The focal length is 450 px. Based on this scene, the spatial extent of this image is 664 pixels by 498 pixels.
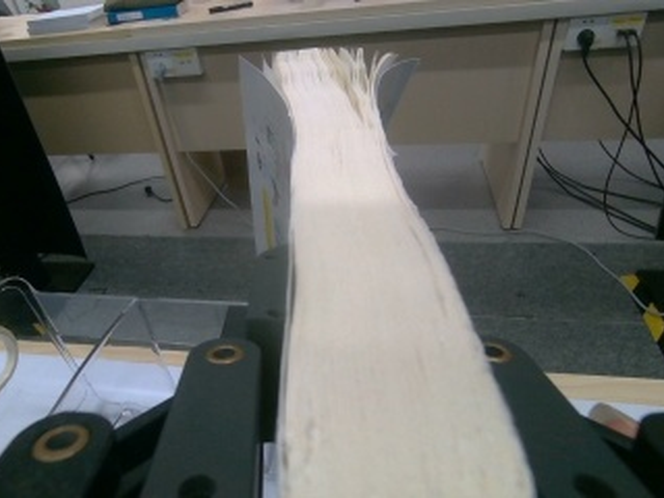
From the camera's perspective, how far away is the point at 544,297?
1378 millimetres

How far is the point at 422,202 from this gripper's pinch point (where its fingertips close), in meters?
1.764

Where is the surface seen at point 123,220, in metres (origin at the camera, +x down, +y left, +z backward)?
(-0.119, 0.882, -1.835)

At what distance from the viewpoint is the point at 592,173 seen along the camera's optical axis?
1909 mm

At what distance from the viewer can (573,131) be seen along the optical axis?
139.7cm

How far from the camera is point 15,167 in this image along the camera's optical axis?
1.220 meters

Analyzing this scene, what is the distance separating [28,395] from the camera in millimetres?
368

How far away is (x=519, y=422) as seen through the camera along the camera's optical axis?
63mm

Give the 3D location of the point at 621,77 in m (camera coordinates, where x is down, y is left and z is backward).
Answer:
(-0.457, -0.768, -1.270)

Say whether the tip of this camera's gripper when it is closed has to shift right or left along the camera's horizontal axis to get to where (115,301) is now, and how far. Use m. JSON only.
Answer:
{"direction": "left", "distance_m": 0.136}

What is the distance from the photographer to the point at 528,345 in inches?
49.05

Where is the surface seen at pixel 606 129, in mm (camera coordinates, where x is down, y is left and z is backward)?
(-346, -792, -1375)

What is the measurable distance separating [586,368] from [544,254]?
0.455m

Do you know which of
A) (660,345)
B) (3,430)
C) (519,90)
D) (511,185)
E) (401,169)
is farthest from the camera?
(401,169)

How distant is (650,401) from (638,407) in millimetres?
13

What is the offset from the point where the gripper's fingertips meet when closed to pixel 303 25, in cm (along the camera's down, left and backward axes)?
(-63.1, 7.9, -114.4)

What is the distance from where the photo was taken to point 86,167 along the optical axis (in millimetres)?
2275

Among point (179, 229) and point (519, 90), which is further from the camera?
point (179, 229)

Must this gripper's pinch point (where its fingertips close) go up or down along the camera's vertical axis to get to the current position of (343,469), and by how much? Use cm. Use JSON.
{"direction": "down", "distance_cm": 2.0}

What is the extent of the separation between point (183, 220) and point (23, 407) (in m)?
1.446

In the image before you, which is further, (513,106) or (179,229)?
(179,229)

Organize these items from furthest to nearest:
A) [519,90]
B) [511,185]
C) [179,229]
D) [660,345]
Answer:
[179,229] > [511,185] > [519,90] > [660,345]

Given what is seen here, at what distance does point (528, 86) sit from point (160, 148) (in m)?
1.187

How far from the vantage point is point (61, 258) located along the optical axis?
1.530 m

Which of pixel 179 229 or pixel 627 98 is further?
pixel 179 229

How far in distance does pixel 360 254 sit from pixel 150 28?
150.6 cm

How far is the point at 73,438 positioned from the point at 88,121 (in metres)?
1.756
